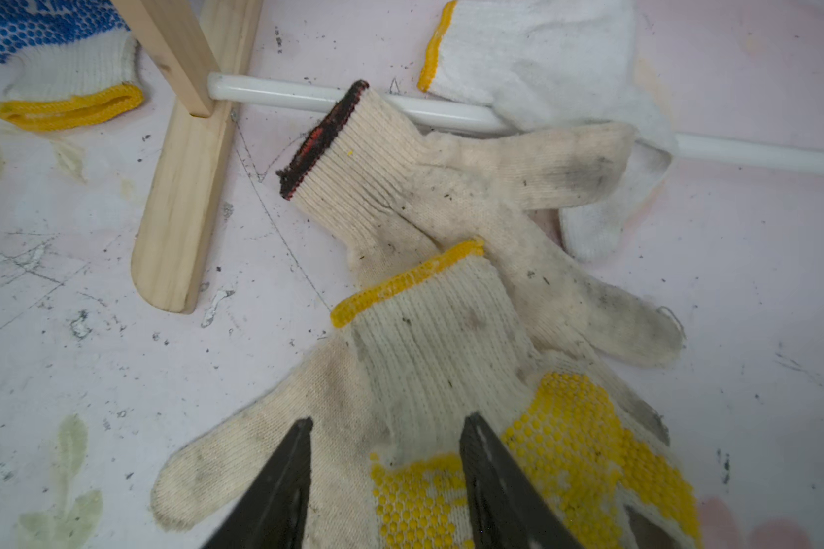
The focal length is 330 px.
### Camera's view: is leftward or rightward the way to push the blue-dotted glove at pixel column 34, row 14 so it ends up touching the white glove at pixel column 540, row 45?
rightward

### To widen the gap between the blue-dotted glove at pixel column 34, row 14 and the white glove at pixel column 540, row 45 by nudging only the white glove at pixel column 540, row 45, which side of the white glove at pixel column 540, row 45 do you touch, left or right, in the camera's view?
left

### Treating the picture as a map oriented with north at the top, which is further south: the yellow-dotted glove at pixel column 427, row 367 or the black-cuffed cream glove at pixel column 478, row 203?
the yellow-dotted glove

